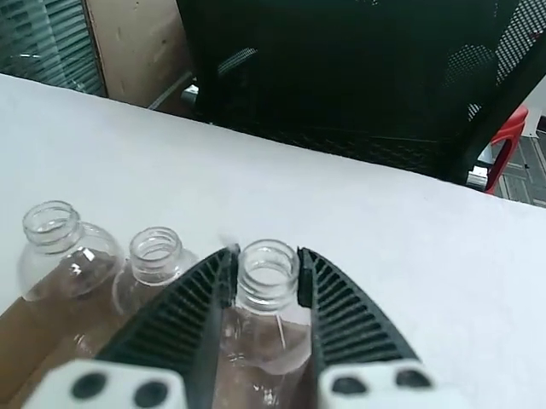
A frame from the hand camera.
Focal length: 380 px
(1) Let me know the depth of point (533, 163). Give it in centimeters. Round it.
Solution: approx. 175 centimeters
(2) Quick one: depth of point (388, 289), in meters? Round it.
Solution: approx. 0.28 meters
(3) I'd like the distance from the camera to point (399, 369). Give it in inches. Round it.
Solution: approx. 3 inches
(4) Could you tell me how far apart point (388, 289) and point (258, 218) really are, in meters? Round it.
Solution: approx. 0.12 meters
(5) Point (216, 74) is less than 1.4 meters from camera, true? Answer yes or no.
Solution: yes
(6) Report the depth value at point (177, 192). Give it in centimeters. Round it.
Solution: approx. 33 centimeters
